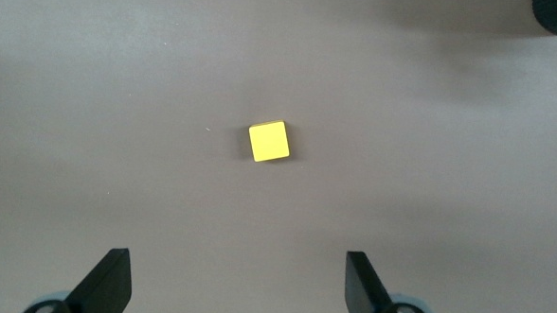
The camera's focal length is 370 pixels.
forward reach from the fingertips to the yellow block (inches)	14
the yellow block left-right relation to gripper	right
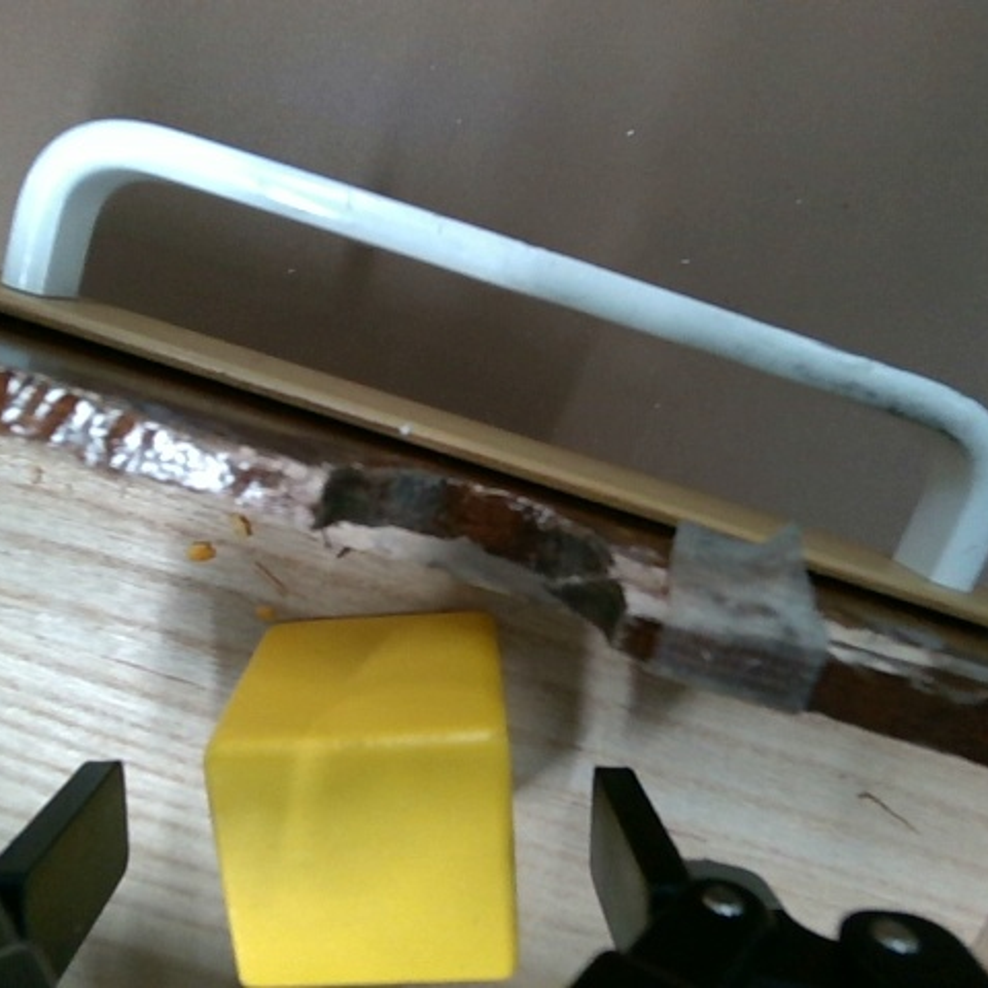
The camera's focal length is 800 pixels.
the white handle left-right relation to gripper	left
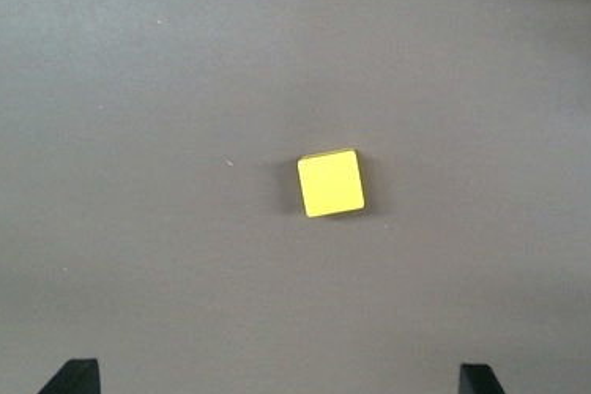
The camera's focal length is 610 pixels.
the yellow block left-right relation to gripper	right
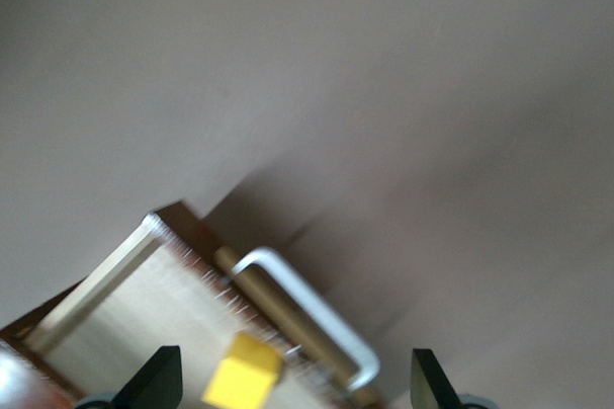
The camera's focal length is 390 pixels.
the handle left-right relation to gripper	left
